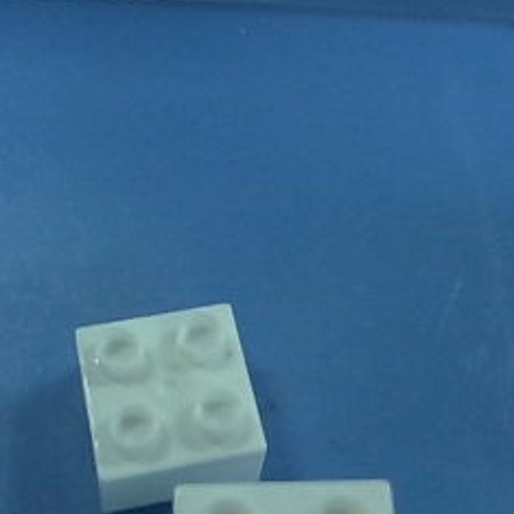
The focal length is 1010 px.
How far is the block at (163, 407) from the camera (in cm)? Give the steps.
Actual size ≈ 3.2 cm
Endpoints: (89, 420), (253, 393)
Apparent size = sqrt((253 - 89)^2 + (420 - 393)^2) = 166 px
Depth = focal length * actual size / apparent size = 1010 * 3.2 / 166 = 19.5 cm
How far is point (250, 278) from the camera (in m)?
0.234
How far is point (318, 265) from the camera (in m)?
0.237
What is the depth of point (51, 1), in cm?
27.8
